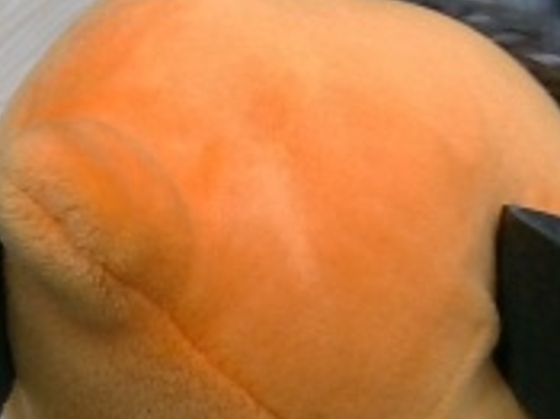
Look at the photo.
**Question:** Please compute the straight-line distance between the surface at (97, 126) and the orange plush toy at (270, 270). No need to be exact.
**Answer:** It comes to 3 cm.

**Question:** From the camera, how far is the orange plush toy at (270, 270)? No need to be exact.
**Answer:** Roughly 8 cm from the viewpoint.

**Question:** Calculate the distance from the surface at (251, 20) to the surface at (500, 81). No need to be exact.
**Answer:** Just about 4 cm.

